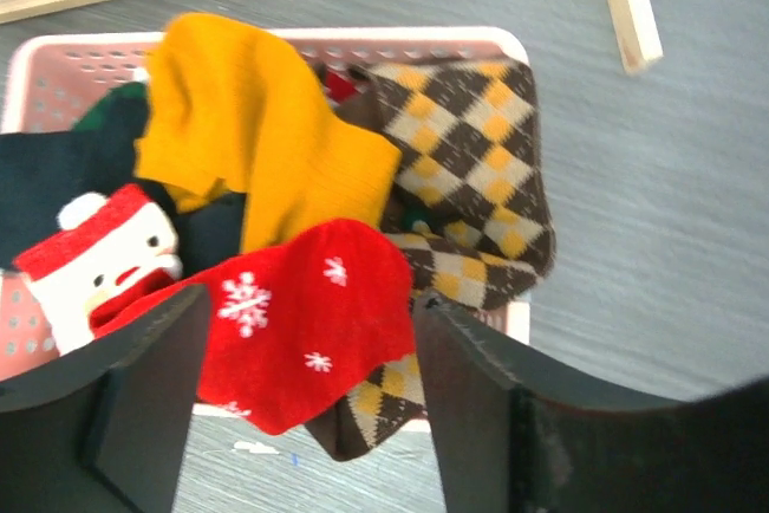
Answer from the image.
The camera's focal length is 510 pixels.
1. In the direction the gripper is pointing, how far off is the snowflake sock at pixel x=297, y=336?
approx. 1 inch
